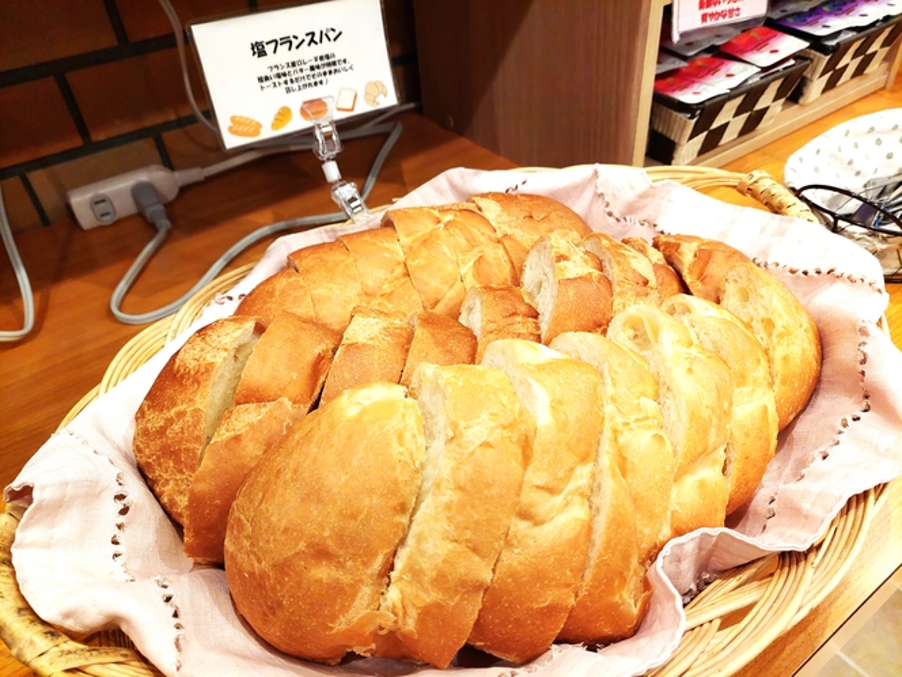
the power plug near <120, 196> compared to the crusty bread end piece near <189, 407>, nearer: the crusty bread end piece
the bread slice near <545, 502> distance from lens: 12in
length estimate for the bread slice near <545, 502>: 5in
